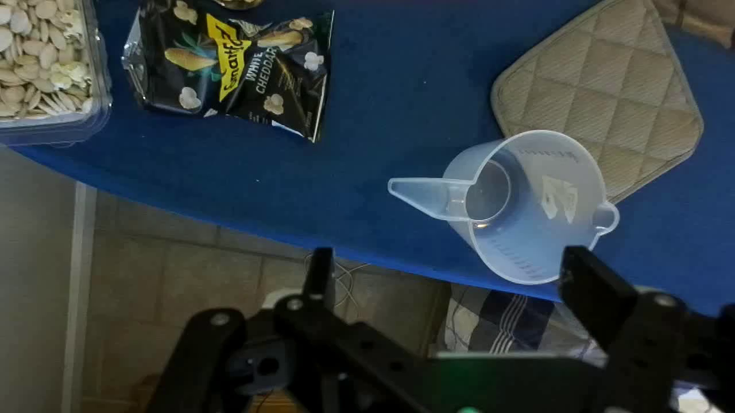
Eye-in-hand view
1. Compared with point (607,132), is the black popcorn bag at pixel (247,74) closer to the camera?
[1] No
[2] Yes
[2] Yes
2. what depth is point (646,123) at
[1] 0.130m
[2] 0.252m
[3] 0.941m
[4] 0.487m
[4] 0.487m
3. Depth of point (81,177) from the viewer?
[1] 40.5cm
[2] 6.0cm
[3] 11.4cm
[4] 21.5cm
[1] 40.5cm
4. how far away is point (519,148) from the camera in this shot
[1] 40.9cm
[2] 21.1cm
[1] 40.9cm
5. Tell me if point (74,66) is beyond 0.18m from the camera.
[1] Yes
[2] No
[1] Yes
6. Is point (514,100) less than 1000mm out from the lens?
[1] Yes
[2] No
[1] Yes
